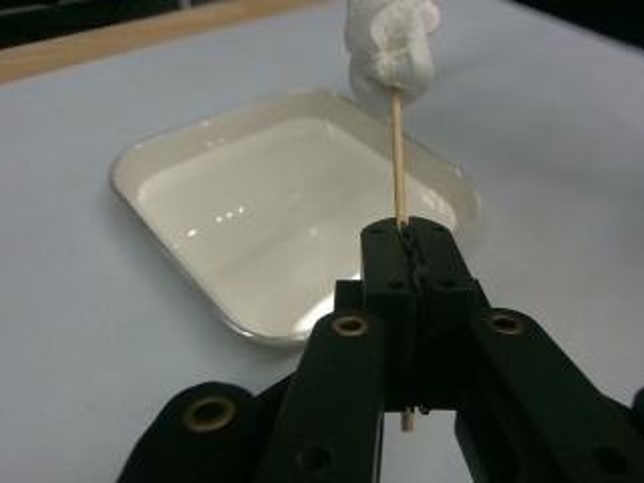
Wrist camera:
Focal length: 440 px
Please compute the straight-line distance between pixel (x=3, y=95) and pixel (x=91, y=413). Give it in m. 0.244 m
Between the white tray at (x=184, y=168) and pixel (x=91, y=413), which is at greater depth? the white tray at (x=184, y=168)
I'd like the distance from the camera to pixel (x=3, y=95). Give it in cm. 30.4 cm
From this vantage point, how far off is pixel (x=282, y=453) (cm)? 4.9 cm
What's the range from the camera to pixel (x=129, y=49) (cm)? 40.2 cm
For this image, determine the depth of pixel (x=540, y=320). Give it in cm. 19.8 cm
